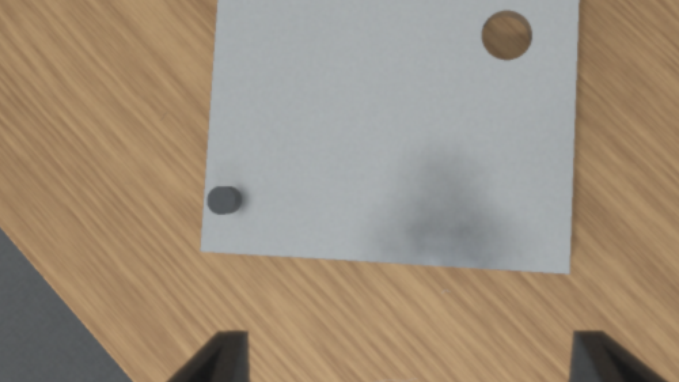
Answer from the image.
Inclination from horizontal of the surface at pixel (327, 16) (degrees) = 0
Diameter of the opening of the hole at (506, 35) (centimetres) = 3
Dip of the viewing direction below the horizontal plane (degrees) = 82
